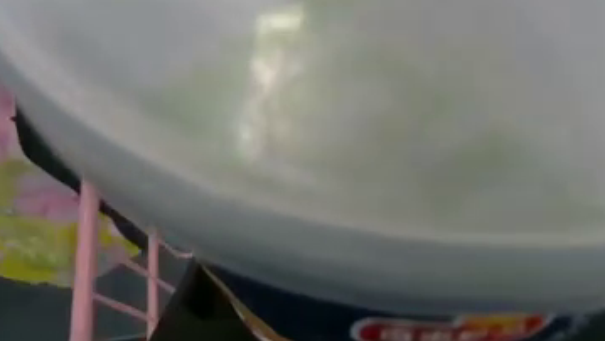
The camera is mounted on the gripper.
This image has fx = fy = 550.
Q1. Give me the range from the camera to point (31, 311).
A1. Point (31, 311) is at a depth of 431 mm.

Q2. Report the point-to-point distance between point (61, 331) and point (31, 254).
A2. Point (61, 331) and point (31, 254) are 76 mm apart.

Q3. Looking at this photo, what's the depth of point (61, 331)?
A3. In this image, the depth of point (61, 331) is roughly 422 mm.

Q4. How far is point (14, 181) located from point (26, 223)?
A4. Going straight from point (14, 181) to point (26, 223) covers 53 mm.

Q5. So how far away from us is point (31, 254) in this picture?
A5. Point (31, 254) is at a depth of 383 mm.

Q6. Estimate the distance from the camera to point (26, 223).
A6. As far as I can tell, point (26, 223) is 352 mm from the camera.

